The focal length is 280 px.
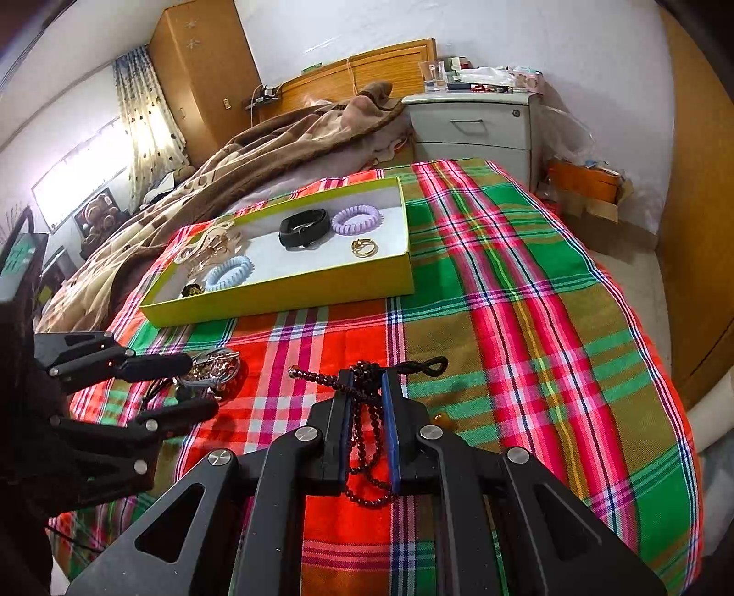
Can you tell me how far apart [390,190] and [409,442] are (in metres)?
0.266

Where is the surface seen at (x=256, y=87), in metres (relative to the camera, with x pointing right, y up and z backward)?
(-0.832, 1.691, -1.557)

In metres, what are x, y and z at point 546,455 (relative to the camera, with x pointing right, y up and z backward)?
(0.085, -0.068, -0.098)

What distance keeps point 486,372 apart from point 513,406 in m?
0.025

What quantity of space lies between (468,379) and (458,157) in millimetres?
849

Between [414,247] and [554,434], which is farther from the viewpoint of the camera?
[414,247]

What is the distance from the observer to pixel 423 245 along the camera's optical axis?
23.3cm

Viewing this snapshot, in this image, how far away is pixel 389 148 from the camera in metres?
0.825

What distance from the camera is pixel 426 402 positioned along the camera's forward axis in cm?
13.8

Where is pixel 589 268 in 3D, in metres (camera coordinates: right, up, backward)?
(0.172, 0.030, -0.164)

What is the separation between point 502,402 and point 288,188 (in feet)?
2.114

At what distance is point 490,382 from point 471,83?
1.027 metres

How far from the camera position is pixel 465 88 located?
0.682 m

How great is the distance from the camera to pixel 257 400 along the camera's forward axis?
16.2cm

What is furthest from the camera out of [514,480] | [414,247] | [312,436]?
[414,247]

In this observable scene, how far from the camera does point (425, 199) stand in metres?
0.294

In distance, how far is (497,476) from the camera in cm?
6.2

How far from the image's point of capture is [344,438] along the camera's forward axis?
0.263 feet

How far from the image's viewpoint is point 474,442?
116 millimetres

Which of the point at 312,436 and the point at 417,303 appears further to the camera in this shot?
the point at 417,303

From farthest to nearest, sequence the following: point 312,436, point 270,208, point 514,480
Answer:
point 270,208
point 312,436
point 514,480

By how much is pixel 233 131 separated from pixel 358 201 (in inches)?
79.30

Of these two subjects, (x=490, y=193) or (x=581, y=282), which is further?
(x=490, y=193)
